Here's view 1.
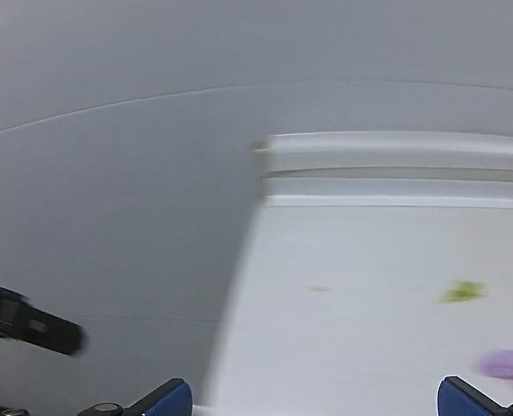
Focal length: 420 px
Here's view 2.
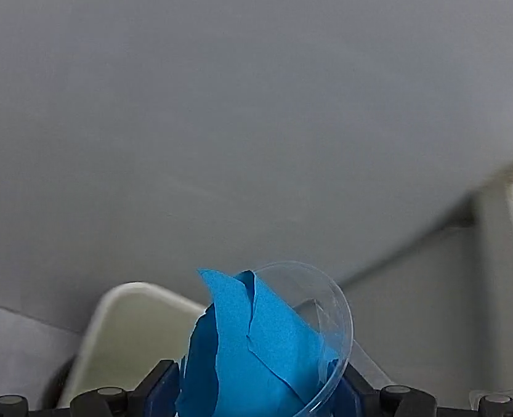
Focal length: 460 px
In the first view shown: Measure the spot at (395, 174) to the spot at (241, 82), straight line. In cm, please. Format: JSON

{"answer_cm": 16.2}

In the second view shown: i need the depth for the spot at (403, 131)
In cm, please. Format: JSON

{"answer_cm": 33.7}

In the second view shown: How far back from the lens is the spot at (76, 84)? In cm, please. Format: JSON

{"answer_cm": 33.6}

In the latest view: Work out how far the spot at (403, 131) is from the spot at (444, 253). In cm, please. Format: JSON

{"answer_cm": 14.3}

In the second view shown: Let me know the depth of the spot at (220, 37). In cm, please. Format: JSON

{"answer_cm": 29.2}

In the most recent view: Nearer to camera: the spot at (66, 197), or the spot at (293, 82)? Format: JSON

{"answer": "spot at (293, 82)"}

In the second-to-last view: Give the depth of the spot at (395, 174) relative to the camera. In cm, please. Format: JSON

{"answer_cm": 37.2}

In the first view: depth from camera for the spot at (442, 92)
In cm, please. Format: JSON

{"answer_cm": 34.0}

